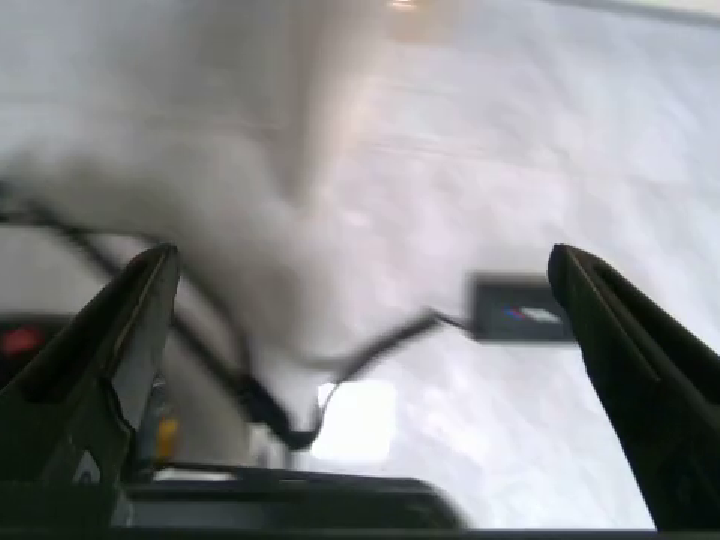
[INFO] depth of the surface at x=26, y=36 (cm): 71
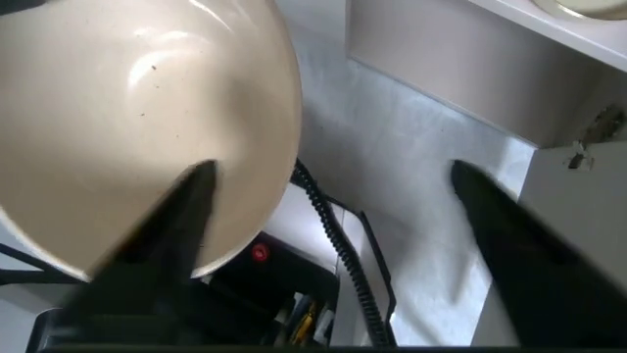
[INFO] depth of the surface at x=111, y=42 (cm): 16
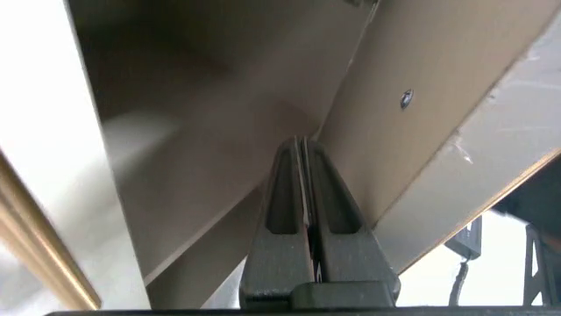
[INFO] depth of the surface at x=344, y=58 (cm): 37
